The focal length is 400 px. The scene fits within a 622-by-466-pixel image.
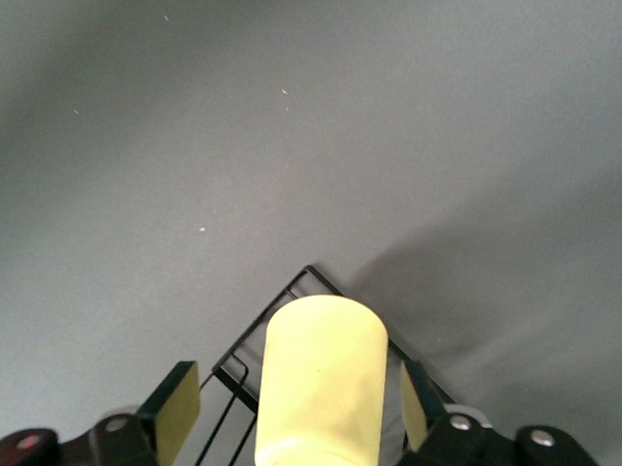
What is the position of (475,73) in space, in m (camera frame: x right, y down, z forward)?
(0.113, -0.109, 0.271)

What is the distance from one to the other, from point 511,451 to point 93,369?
1.271 feet

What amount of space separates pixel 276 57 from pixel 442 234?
7.03 inches

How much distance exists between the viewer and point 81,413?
391 mm

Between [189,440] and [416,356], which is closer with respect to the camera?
[416,356]

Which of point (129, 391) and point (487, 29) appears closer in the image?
point (487, 29)

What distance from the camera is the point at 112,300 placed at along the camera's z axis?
36.2 cm

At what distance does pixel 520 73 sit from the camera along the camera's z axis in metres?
0.265

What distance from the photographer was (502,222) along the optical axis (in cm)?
28.3

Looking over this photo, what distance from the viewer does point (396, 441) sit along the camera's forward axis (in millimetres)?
330

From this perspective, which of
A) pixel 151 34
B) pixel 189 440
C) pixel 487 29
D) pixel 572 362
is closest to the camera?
pixel 487 29

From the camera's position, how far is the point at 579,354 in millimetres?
287

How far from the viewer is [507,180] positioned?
27.8cm

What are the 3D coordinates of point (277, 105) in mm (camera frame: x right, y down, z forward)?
(-25, -95, 301)

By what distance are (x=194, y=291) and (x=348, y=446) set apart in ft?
0.696

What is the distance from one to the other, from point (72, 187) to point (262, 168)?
174 millimetres

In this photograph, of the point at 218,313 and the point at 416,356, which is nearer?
the point at 416,356

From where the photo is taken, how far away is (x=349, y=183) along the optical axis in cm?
30.0

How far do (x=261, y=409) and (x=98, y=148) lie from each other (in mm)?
264

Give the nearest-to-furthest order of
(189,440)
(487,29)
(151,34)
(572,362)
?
(487,29), (572,362), (151,34), (189,440)

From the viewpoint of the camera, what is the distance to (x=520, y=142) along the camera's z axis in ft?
0.894

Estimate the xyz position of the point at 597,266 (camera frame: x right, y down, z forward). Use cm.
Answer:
(20.2, 2.3, 27.5)

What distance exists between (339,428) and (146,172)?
258mm
